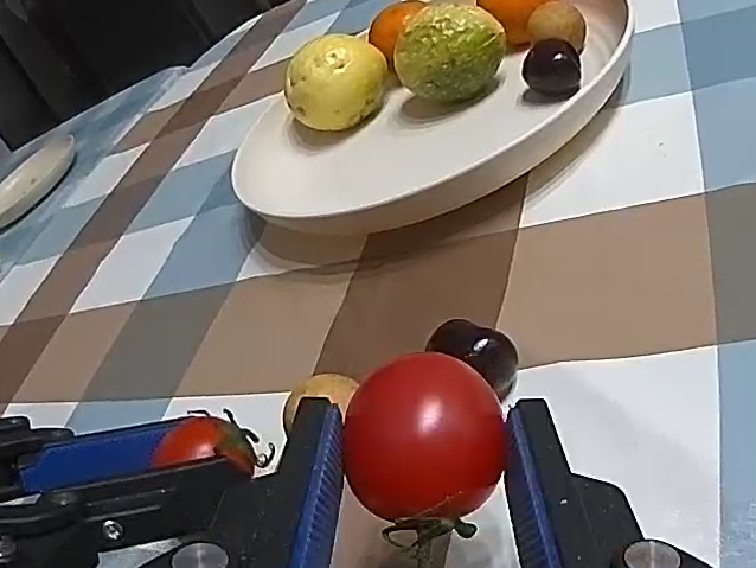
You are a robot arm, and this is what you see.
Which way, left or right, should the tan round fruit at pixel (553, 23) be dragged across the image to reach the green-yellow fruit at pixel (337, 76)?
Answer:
Left.
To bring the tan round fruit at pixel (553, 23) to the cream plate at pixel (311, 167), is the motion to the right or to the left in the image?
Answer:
Left.
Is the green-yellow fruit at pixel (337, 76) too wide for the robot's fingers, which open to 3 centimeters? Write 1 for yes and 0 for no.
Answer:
1
